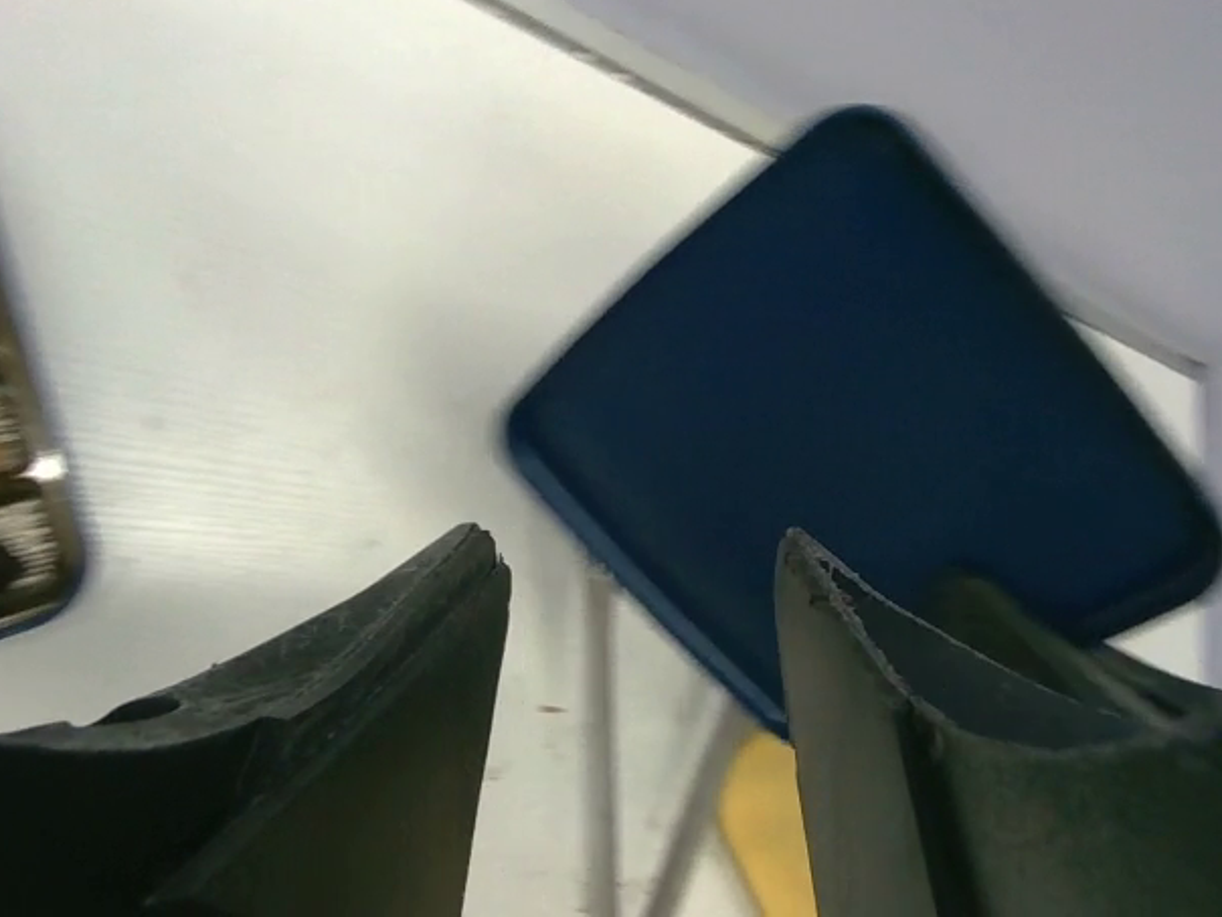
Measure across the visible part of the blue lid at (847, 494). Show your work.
Real size ≈ 16.4 cm
Edge pixels: (681, 638), (1058, 314)
Size in the image = √((1058 - 681)² + (638 - 314)²) = 497 px
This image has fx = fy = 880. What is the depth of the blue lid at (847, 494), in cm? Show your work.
Distance from the camera = focal length · real size / size in the image = 880 · 16.4 / 497 = 29.0 cm
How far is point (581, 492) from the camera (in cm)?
31.2
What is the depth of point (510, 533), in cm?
43.7
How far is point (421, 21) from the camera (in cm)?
44.0
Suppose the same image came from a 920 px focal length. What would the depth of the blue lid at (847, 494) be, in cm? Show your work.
Distance from the camera = focal length · real size / size in the image = 920 · 16.4 / 497 = 30.4 cm
